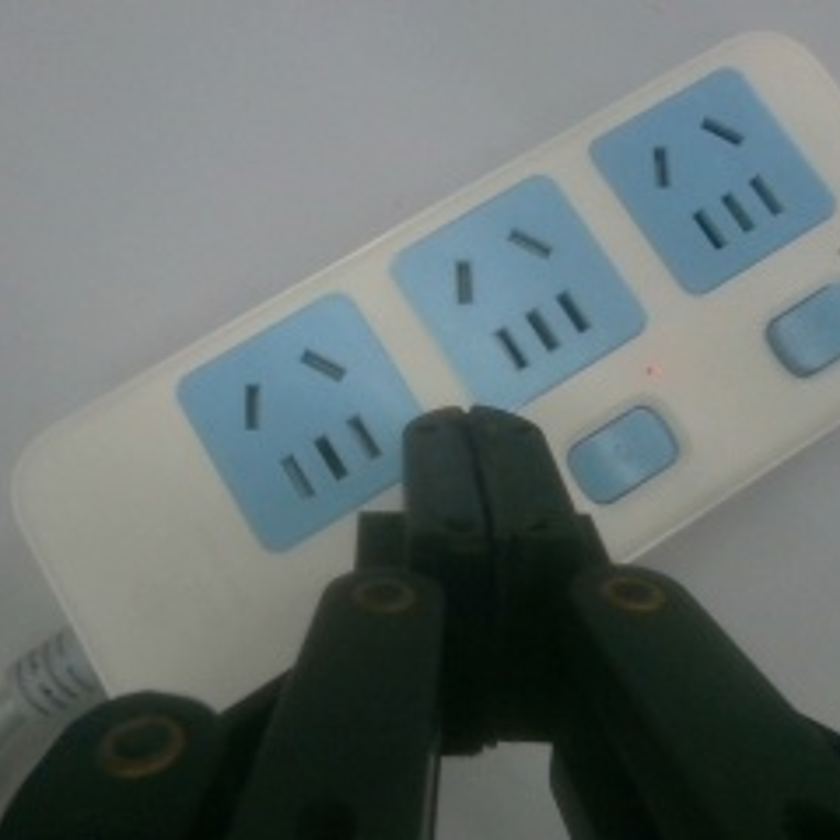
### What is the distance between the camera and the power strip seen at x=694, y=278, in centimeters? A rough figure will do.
That's 13 centimeters.

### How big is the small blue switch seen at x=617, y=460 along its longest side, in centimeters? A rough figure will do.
I'd put the small blue switch seen at x=617, y=460 at 2 centimeters.

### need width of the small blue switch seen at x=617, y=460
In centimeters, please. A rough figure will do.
Around 1 centimeter across.

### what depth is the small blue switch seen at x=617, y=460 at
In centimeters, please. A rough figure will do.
Looks like 13 centimeters.

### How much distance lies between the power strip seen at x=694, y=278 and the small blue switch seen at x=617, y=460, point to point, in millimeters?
About 36 millimeters.

